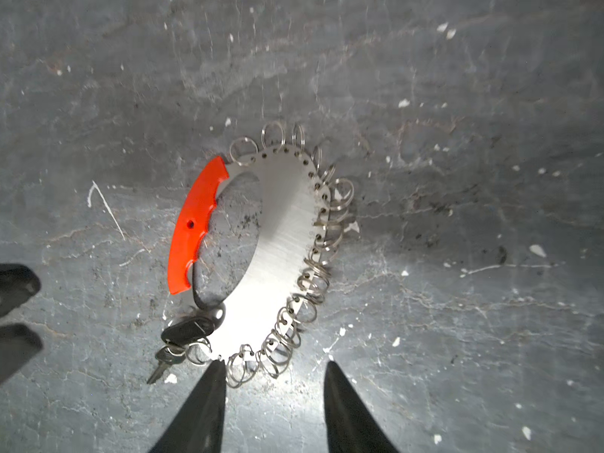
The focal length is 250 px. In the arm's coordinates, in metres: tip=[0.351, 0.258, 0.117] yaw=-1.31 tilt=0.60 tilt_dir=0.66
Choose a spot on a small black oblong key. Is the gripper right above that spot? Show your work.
Small black oblong key: pixel (195, 327)
Spot straight below the gripper: (313, 310)
Error right in the picture ≈ -0.096 m
Error up in the picture ≈ -0.017 m
Picture right, in the arm's axes = (cos(yaw), sin(yaw)) = (cos(-1.31), sin(-1.31)) = (0.258, -0.966)
Picture up, in the arm's axes = (-sin(yaw), cos(yaw)) = (0.966, 0.258)
Move = error right × picture right + error up × picture up = -0.096 × (0.258, -0.966) + (-0.017) × (0.966, 0.258) = (-0.041, 0.088) m
Target = tip + move = (0.351, 0.258) + (-0.041, 0.088) = (0.310, 0.346) m
Distance to move = √((-0.041)² + 0.088²) = 0.097 m
Lined up (within 0.02 m)? 0.097 ≥ 0.02, so no
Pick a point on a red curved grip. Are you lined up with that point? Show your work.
Red curved grip: pixel (192, 224)
Spot straight below the gripper: (313, 310)
Error right in the picture ≈ -0.103 m
Error up in the picture ≈ 0.063 m
Picture right, in the arm's axes = (cos(yaw), sin(yaw)) = (cos(-1.31), sin(-1.31)) = (0.258, -0.966)
Picture up, in the arm's axes = (-sin(yaw), cos(yaw)) = (0.966, 0.258)
Move = error right × picture right + error up × picture up = -0.103 × (0.258, -0.966) + 0.063 × (0.966, 0.258) = (0.034, 0.116) m
Target = tip + move = (0.351, 0.258) + (0.034, 0.116) = (0.385, 0.374) m
Distance to move = √(0.034² + 0.116²) = 0.121 m
Lined up (within 0.02 m)? 0.121 ≥ 0.02, so no
